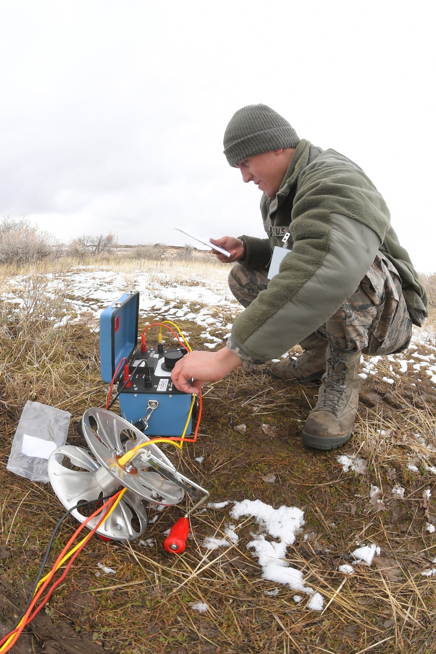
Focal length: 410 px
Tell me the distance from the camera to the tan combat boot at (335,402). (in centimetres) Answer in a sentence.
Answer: The distance from the camera to the tan combat boot at (335,402) is 119.0 centimeters.
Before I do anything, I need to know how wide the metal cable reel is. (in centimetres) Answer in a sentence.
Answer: The metal cable reel is approximately 24.1 centimeters in width.
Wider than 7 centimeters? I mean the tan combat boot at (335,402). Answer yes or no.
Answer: Yes.
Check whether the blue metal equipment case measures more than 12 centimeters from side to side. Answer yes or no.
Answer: Yes.
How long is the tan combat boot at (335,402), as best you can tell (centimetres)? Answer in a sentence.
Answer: From one end to the other, the tan combat boot at (335,402) is roughly 28.4 centimeters.
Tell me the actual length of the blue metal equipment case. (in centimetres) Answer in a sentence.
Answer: The object referred to as the blue metal equipment case is roughly 38.6 centimeters long.
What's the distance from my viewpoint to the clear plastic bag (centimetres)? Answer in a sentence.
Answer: From where the picture was taken, the clear plastic bag is about 106.7 centimeters away.
